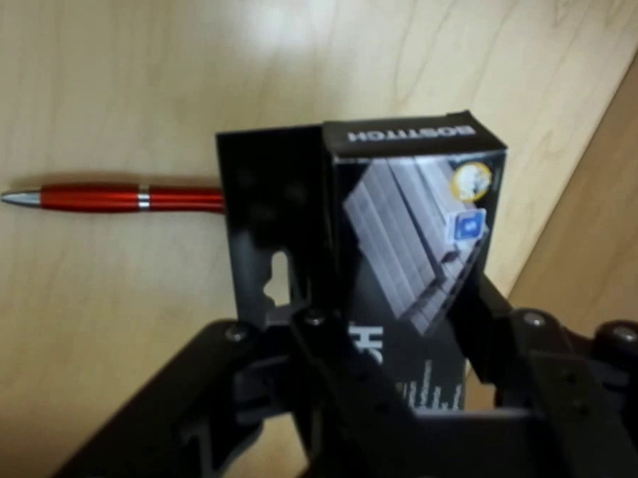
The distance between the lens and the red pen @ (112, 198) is 210 millimetres.
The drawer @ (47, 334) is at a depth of 240 millimetres.
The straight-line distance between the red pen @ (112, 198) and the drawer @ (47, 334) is 80 millimetres.
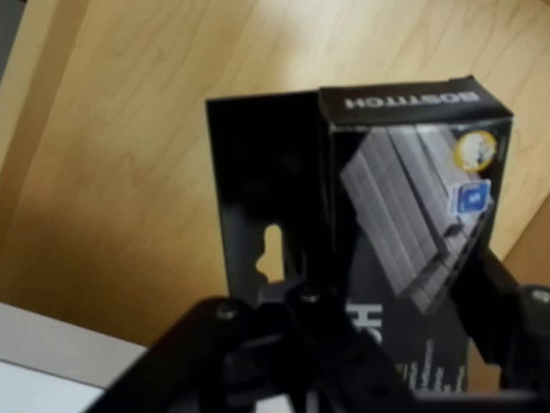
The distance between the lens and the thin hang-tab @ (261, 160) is 161 millimetres.
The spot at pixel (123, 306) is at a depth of 414 millimetres.
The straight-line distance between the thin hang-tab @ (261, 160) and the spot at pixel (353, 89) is 37 millimetres.
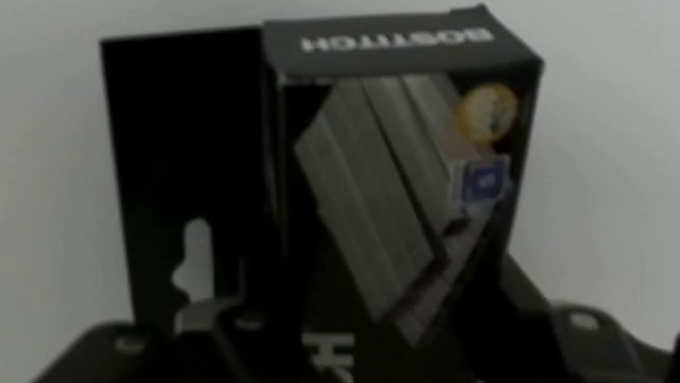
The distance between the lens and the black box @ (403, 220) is 140 millimetres.
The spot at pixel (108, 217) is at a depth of 189 millimetres.
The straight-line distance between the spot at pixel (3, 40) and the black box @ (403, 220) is 92 millimetres.
